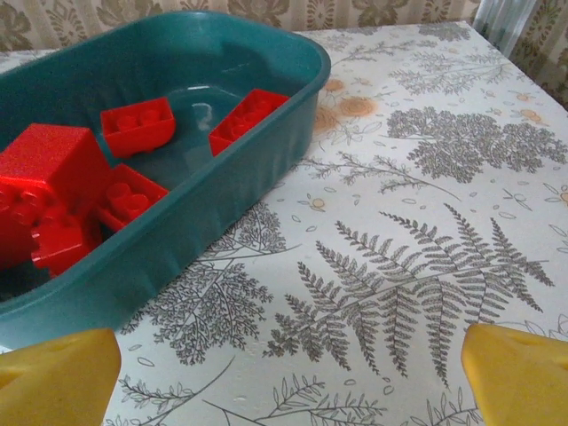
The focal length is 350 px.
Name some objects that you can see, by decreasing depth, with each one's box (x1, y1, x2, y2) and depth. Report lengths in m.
- teal plastic bin: [0, 12, 330, 349], 0.288 m
- red toy brick: [209, 90, 289, 156], 0.257 m
- red toy brick: [100, 98, 176, 158], 0.236 m
- red toy brick: [96, 164, 168, 232], 0.199 m
- red toy brick: [0, 204, 35, 270], 0.184 m
- red toy brick: [31, 209, 102, 278], 0.166 m
- red toy brick: [0, 123, 111, 223], 0.153 m

